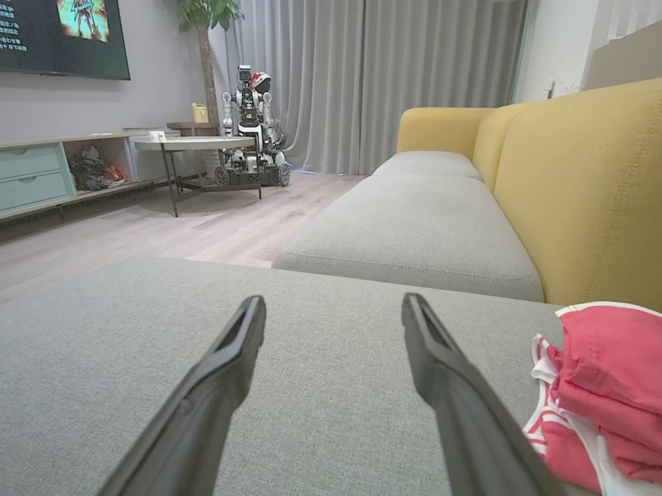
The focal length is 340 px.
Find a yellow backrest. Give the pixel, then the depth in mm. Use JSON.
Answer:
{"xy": [637, 185], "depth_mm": 483}

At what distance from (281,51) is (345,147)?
124.1 centimetres

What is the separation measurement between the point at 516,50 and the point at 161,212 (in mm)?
3355

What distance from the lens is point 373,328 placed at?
0.371m

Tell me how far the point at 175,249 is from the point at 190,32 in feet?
9.072

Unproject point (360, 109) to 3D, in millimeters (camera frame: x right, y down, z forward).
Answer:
(314, -1487, 3787)

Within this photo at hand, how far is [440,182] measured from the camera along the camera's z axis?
51.85 inches

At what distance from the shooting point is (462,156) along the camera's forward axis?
2502mm

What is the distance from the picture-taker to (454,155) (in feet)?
7.972

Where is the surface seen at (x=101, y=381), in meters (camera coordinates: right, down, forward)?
(-0.214, 0.124, 0.302)

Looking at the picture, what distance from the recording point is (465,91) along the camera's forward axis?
11.249 feet

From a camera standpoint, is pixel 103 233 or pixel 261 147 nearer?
pixel 103 233

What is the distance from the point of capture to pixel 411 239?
0.737m

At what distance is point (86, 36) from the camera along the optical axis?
2.341 metres

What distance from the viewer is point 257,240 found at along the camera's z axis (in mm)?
1818

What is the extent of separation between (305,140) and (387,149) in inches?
38.48

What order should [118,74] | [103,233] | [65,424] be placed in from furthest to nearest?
[118,74], [103,233], [65,424]
